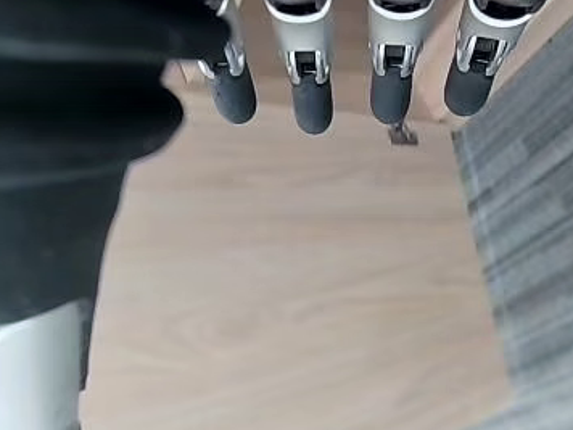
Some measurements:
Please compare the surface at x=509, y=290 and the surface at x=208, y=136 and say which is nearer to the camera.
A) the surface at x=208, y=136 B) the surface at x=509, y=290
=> A)
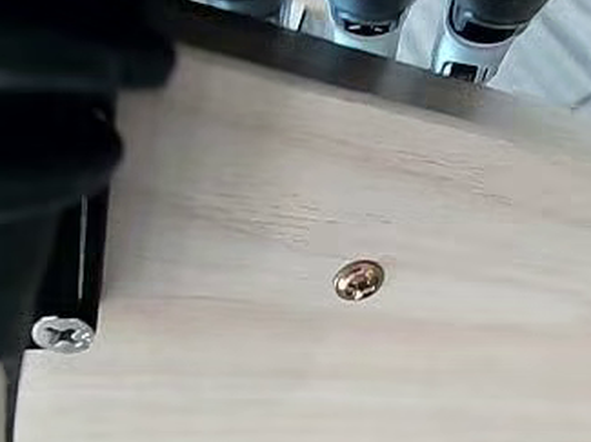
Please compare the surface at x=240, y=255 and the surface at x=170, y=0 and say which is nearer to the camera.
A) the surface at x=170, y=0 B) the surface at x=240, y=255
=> A)
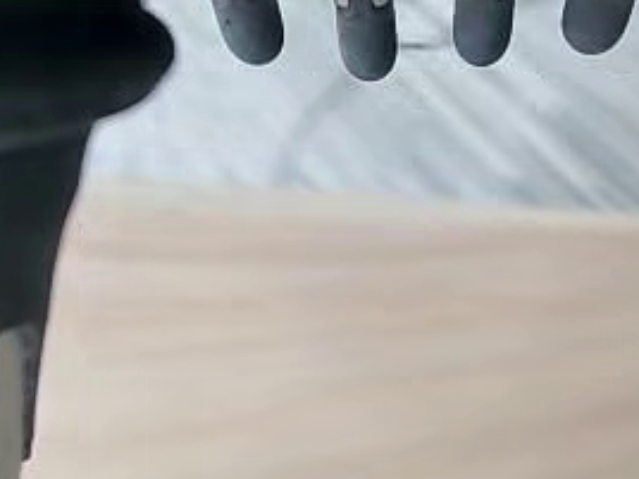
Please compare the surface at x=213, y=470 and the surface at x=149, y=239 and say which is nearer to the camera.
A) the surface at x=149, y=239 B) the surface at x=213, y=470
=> A)
